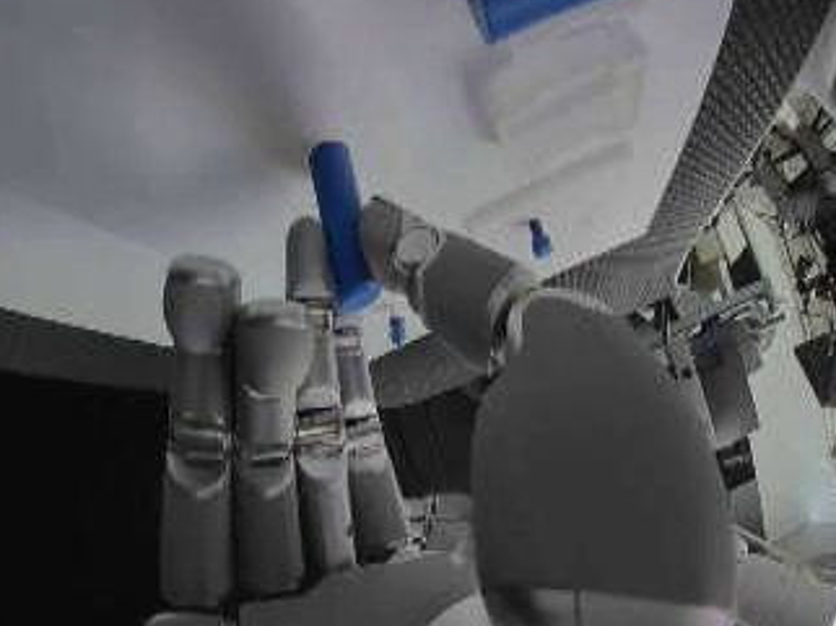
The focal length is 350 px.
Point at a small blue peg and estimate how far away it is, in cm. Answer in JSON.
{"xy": [341, 224], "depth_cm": 11.1}
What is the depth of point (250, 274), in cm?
18.7
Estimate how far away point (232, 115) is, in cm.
10.2
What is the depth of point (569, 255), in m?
0.30
